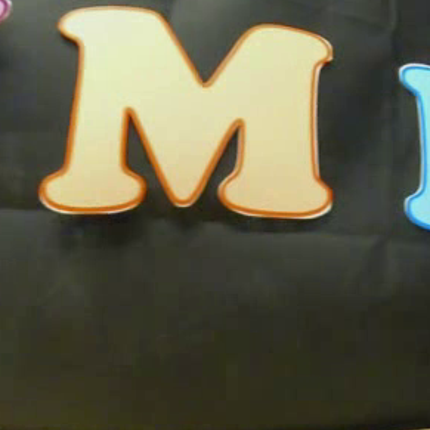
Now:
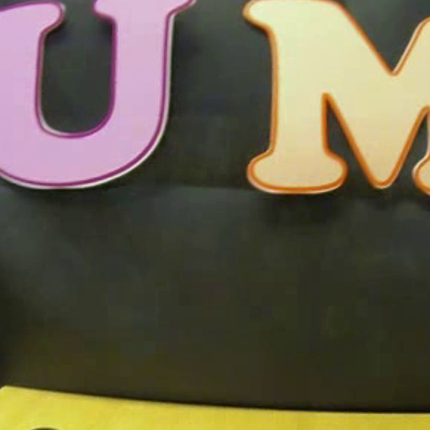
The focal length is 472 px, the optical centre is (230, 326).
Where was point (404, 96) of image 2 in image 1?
[214, 109]
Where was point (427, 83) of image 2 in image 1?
[243, 95]
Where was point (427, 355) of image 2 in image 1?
[241, 380]
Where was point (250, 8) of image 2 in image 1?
[66, 20]
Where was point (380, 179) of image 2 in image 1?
[181, 197]
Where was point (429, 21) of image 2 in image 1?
[255, 30]
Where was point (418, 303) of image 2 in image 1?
[226, 326]
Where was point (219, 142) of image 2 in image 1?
[16, 161]
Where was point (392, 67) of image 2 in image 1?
[205, 78]
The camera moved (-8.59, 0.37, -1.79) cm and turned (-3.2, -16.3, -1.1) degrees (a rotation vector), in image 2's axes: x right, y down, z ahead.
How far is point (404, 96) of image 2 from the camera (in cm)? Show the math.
In image 1: (214, 109)
Lens distortion: too large to triangulate
Depth by eye: about 48.8 cm
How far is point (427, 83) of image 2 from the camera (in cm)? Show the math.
In image 1: (243, 95)
Lens distortion: too large to triangulate
Depth by eye: about 48.0 cm
